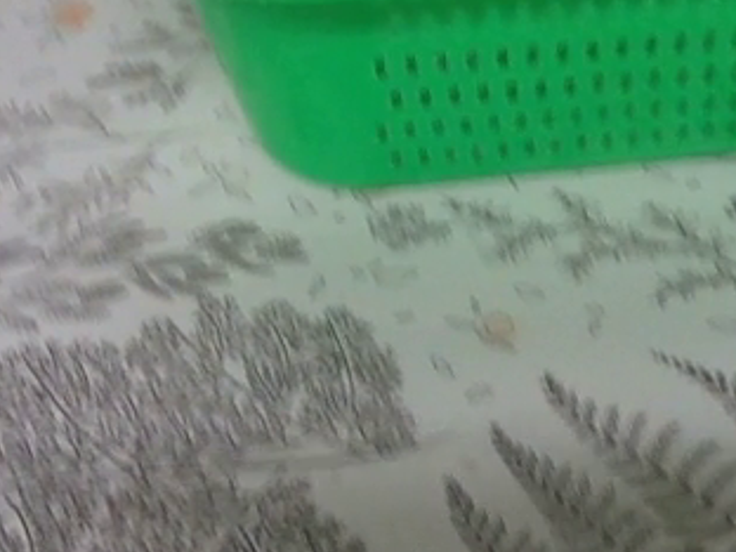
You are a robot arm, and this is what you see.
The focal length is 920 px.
> Depth reading at the spot at pixel (140, 461)? Write numbers in words.
eight inches
> What depth would a depth sensor at the camera report for the spot at pixel (123, 60)? Write numbers in words.
thirteen inches
> How much distance separates the camera from the green basket at (649, 100)? Write numbers in words.
ten inches
> Compute the depth of the spot at pixel (421, 239) in camera coordinates. Write numbers in words.
ten inches
> Check whether the distance from the camera to the spot at pixel (284, 248) exceeds 7 inches.
yes
> Of the spot at pixel (421, 390) and the spot at pixel (541, 196), which one is farther from the camera?
the spot at pixel (541, 196)
> What's the depth to the spot at pixel (439, 541)? Write numbers in words.
eight inches
> How far is the spot at pixel (421, 390) located from the green basket at (649, 100)? Write numbers in words.
four inches
